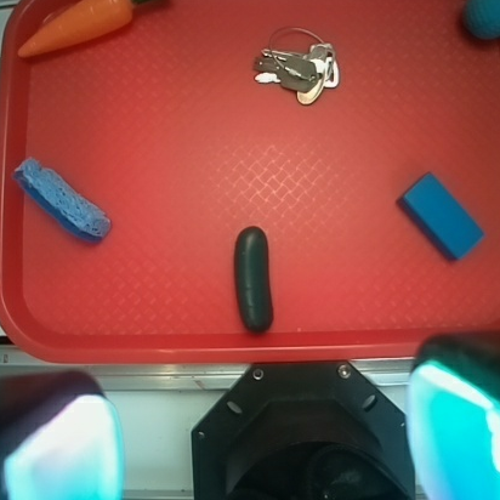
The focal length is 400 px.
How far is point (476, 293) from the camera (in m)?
0.293
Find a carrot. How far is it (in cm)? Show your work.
Pixel: (81, 20)
Edge pixels: (83, 0), (101, 35)
Size in pixels = √((101 - 83)² + (35 - 0)²) = 39 px
True size ≈ 2.9 cm
Distance = focal length · true size / size in pixels = 400 · 2.9 / 39 = 29.7 cm
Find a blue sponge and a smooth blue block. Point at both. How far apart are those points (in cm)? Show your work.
Blue sponge: pixel (61, 199), depth ≈ 27.0 cm
Smooth blue block: pixel (442, 215), depth ≈ 28.8 cm
Offset in the image plane ≈ 26.8 cm
Depth offset = 28.8 - 27.0 = 1.8 cm
Straight-line distance = √(offset in the image plane² + depth offset²) = √(26.8² + 1.8²) = 26.9 cm
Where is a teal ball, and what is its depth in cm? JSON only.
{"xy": [490, 11], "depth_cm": 28.7}
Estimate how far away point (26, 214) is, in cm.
28.9
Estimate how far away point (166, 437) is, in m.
0.283
